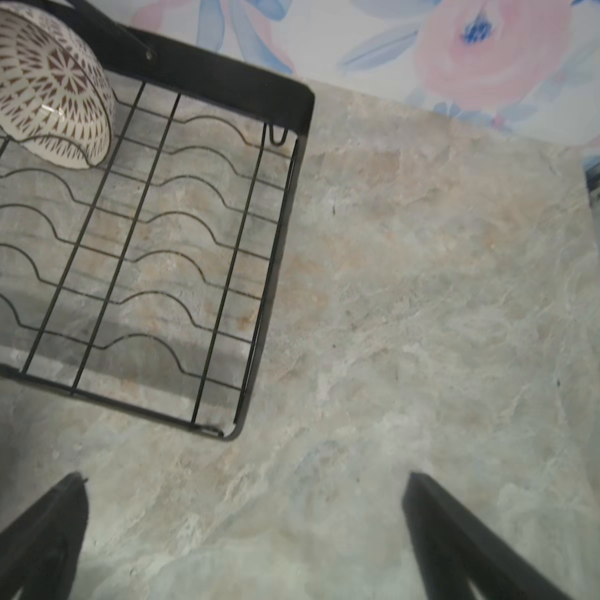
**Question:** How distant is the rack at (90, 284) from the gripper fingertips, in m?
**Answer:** approximately 0.249 m

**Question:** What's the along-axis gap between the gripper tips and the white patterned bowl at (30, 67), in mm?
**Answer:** approximately 257 mm

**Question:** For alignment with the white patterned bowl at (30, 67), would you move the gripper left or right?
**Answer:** left

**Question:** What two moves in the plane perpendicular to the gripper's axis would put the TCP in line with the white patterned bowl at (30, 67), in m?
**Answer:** 0.181 m to the left, 0.124 m up

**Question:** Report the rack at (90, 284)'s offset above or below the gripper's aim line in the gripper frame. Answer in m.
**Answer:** 0.030 m down

